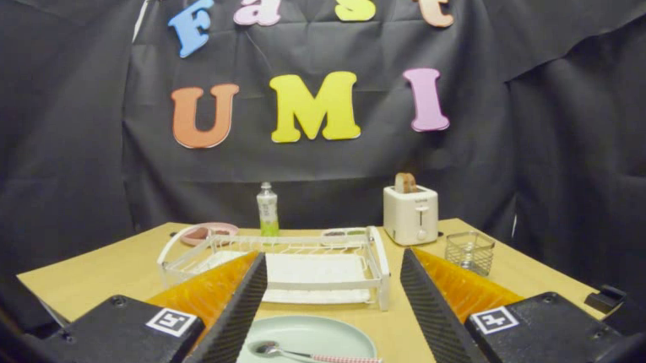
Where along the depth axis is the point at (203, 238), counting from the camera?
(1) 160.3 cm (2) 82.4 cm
2
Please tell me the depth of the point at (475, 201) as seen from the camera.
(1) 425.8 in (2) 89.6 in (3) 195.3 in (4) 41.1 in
4
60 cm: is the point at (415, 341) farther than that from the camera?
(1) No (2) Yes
1
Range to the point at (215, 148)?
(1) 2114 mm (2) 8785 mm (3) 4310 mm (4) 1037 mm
4
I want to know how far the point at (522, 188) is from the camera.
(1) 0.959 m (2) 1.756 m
1
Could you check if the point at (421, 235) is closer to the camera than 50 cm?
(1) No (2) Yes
1
